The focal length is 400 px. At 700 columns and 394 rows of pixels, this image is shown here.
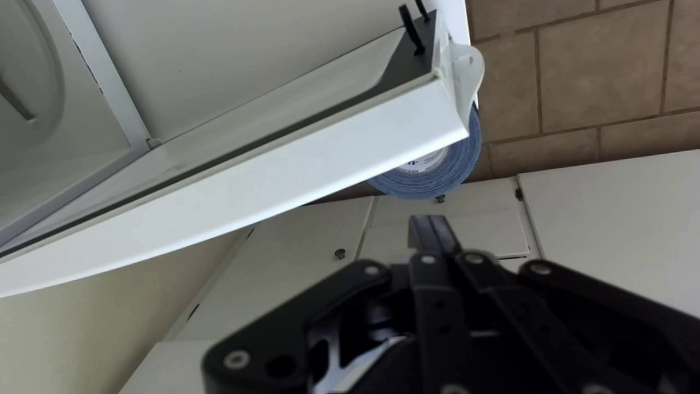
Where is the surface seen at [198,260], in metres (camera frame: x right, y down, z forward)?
(-0.441, 0.176, 1.154)

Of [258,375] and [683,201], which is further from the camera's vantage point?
[683,201]

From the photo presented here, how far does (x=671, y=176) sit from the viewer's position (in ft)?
3.44

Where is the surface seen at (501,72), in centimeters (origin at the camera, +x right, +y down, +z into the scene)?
(43.1, -36.6, 116.3)

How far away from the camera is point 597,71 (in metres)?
1.11

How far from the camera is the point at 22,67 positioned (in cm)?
50.9

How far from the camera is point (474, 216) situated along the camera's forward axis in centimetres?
113.1

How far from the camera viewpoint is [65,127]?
0.53 metres

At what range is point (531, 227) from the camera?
1.02 metres

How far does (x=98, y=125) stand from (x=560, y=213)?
1024 mm

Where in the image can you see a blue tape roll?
(426, 174)

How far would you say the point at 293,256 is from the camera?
1160mm

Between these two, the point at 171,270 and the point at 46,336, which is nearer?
the point at 46,336

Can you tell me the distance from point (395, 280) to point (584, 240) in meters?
0.97

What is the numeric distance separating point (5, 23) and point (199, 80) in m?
0.23

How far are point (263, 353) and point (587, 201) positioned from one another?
3.815 ft

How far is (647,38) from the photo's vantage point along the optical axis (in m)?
1.04

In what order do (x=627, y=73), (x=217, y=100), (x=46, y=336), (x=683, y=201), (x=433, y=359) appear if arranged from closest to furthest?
(x=433, y=359) < (x=217, y=100) < (x=46, y=336) < (x=683, y=201) < (x=627, y=73)
